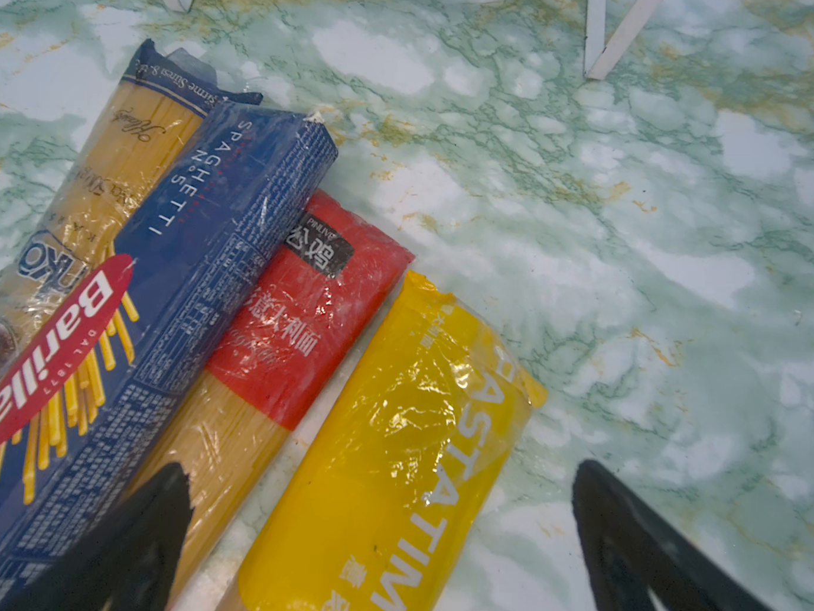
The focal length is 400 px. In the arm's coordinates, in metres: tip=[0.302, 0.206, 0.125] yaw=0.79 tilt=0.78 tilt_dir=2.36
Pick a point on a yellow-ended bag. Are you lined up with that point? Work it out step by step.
Yellow-ended bag: at (394, 464)
Where the gripper would land if lowered vertically: (375, 442)
Error right in the image: about 0.008 m
Error up in the image: about -0.009 m
Image right, in the arm's axes = (cos(yaw), sin(yaw)) = (cos(0.79), sin(0.79)) = (0.704, 0.710)
Image up, in the arm's axes = (-sin(yaw), cos(yaw)) = (-0.710, 0.704)
Move = error right * image right + error up * image up = 0.008 * (0.704, 0.710) + (-0.009) * (-0.710, 0.704) = (0.012, -0.001) m
Goal = tip + move = (0.302, 0.206) + (0.012, -0.001) = (0.314, 0.205) m
Length of the move = sqrt(0.012^2 + (-0.001)^2) = 0.012 m
Lined up (within 0.02 m)? 0.012 < 0.02, so yes
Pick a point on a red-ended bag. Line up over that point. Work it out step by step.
Red-ended bag: at (308, 304)
Where the gripper would land if lowered vertically: (375, 442)
Error right in the image: about -0.032 m
Error up in the image: about 0.057 m
Image right, in the arm's axes = (cos(yaw), sin(yaw)) = (cos(0.79), sin(0.79)) = (0.704, 0.710)
Image up, in the arm's axes = (-sin(yaw), cos(yaw)) = (-0.710, 0.704)
Move = error right * image right + error up * image up = -0.032 * (0.704, 0.710) + 0.057 * (-0.710, 0.704) = (-0.063, 0.017) m
Goal = tip + move = (0.302, 0.206) + (-0.063, 0.017) = (0.239, 0.223) m
Length of the move = sqrt((-0.063)^2 + 0.017^2) = 0.065 m
Already lined up (within 0.02 m)? 0.065 >= 0.02, so no
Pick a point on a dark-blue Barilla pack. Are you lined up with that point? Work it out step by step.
Dark-blue Barilla pack: at (150, 342)
Where the gripper would land if lowered vertically: (375, 442)
Error right in the image: about -0.087 m
Error up in the image: about 0.036 m
Image right, in the arm's axes = (cos(yaw), sin(yaw)) = (cos(0.79), sin(0.79)) = (0.704, 0.710)
Image up, in the arm's axes = (-sin(yaw), cos(yaw)) = (-0.710, 0.704)
Move = error right * image right + error up * image up = -0.087 * (0.704, 0.710) + 0.036 * (-0.710, 0.704) = (-0.087, -0.036) m
Goal = tip + move = (0.302, 0.206) + (-0.087, -0.036) = (0.215, 0.170) m
Length of the move = sqrt((-0.087)^2 + (-0.036)^2) = 0.094 m
Lined up (within 0.02 m)? 0.094 >= 0.02, so no
